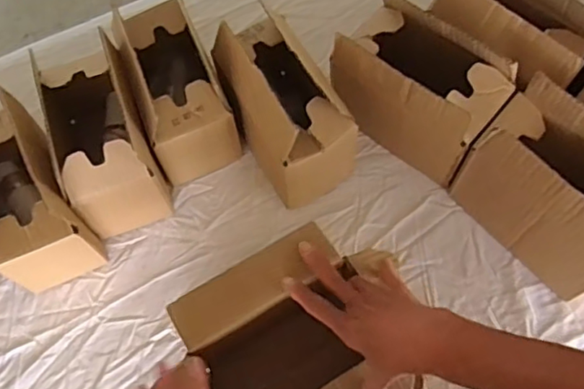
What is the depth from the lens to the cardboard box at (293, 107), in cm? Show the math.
Edge pixels: (223, 21), (333, 190)
Real size across the line of sight ≈ 23.5 cm
Apparent size = √((333 - 223)² + (190 - 21)²) = 202 px
Focal length ≈ 580 px
Distance from the camera = focal length × real size / apparent size = 580 × 23.5 / 202 = 67.5 cm
